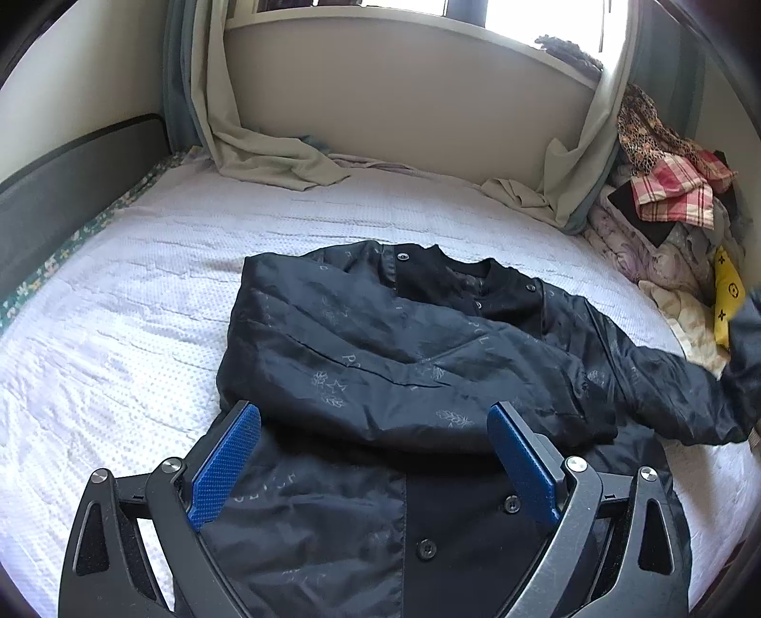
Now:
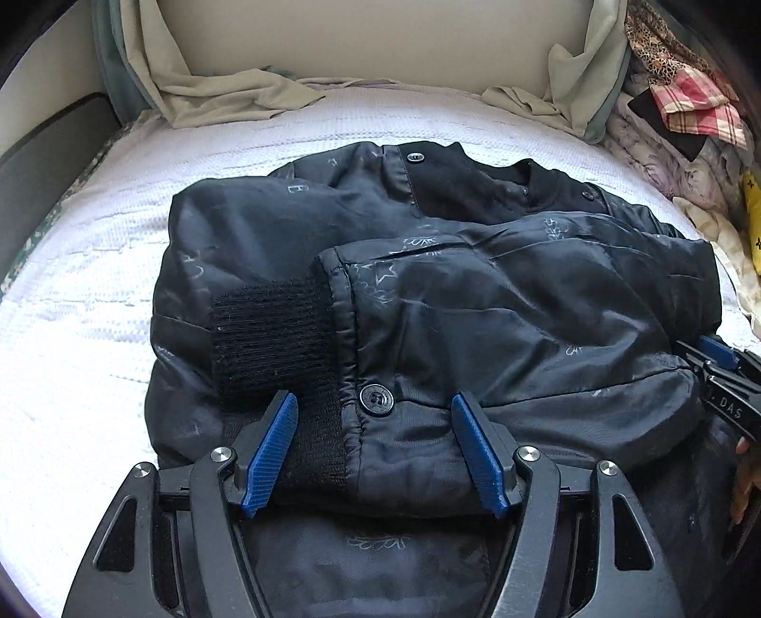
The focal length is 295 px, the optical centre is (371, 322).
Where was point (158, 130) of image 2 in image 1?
[205, 170]
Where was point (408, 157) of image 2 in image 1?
[398, 256]
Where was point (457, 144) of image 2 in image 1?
[436, 246]
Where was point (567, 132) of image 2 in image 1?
[549, 224]
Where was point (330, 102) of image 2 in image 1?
[353, 184]
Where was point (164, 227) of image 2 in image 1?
[220, 269]
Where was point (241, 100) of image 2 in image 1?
[281, 165]
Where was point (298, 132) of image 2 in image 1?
[325, 212]
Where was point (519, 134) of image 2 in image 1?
[501, 229]
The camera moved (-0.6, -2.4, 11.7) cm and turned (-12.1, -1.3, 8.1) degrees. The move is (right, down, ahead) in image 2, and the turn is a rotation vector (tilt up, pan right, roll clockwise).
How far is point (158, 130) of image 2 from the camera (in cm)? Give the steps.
Match in image 1: (205, 170)
Lens distortion: too large to triangulate
Depth by eye ≈ 43.9 cm
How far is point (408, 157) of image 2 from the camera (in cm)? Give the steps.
Match in image 1: (398, 256)
Lens distortion: too large to triangulate
Depth by eye ≈ 20.7 cm
